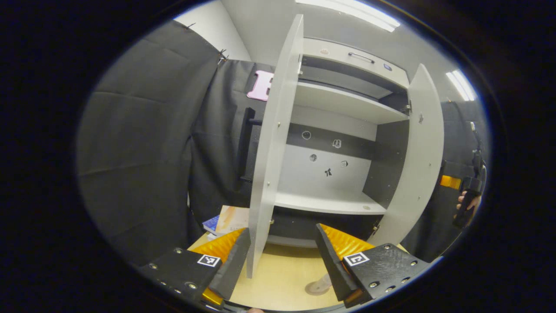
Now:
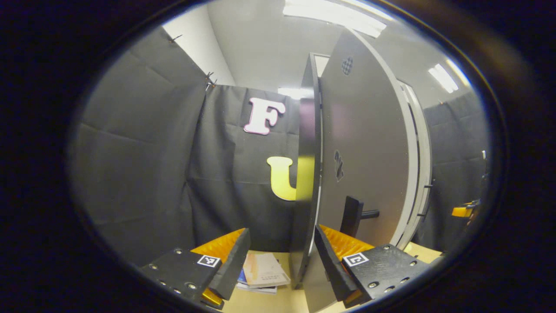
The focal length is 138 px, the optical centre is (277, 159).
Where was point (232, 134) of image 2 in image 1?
[236, 99]
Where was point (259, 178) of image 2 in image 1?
[253, 136]
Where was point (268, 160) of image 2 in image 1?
hidden
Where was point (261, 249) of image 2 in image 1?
[243, 204]
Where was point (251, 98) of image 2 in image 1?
[257, 71]
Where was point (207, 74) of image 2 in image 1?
[220, 51]
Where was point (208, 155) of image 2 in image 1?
[213, 115]
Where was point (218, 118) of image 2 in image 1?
[225, 85]
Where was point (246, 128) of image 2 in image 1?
[248, 95]
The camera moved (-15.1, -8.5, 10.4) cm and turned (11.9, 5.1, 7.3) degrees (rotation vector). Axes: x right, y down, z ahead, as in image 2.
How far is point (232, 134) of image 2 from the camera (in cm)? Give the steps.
Match in image 1: (236, 99)
Lens distortion: too large to triangulate
Depth ≈ 87.7 cm
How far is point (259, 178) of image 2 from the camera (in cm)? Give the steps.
Match in image 1: (253, 136)
Lens distortion: small
Corrected for the turn = (253, 136) rotated by (-11.9, -5.1, -7.3) degrees = (239, 169)
Shift in x = 239 - 259 = -20 px
Pixels from centre = 239 - 277 = -38 px
Depth = (focal length · move right - pixels from centre · move ahead) / shift = (138 · (-15.1) - (-38) · 10.4) / (-20) = (-2083.8 - (-395.2)) / (-20) = -1688.6 / (-20) = 84.4 cm
